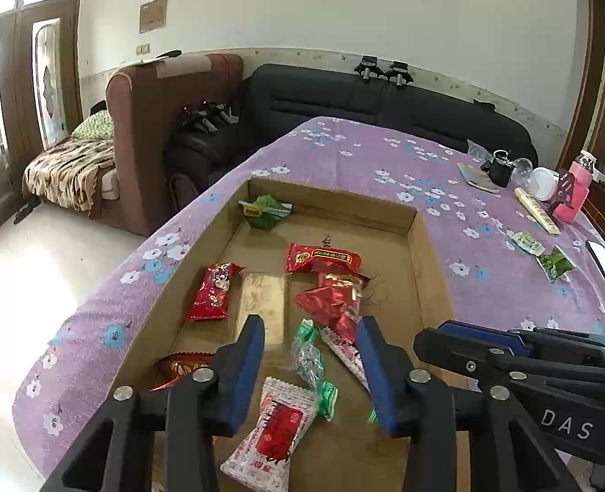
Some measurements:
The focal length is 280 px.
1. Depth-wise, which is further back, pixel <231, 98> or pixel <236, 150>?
Ranking pixel <231, 98> and pixel <236, 150> by depth, the farther comes out as pixel <231, 98>.
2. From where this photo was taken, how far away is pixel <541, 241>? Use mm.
In camera coordinates, pixel <541, 241> has a depth of 355 mm.
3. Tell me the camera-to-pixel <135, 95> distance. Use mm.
The camera sees pixel <135, 95> at a depth of 882 mm.
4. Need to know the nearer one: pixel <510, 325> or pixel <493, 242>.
Between pixel <493, 242> and pixel <510, 325>, the nearer to the camera turns out to be pixel <510, 325>.
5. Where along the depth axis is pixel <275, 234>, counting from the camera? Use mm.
The estimated depth of pixel <275, 234> from the camera is 292 mm.
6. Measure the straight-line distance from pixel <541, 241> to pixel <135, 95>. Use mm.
The estimated distance from pixel <135, 95> to pixel <541, 241> is 1395 mm.
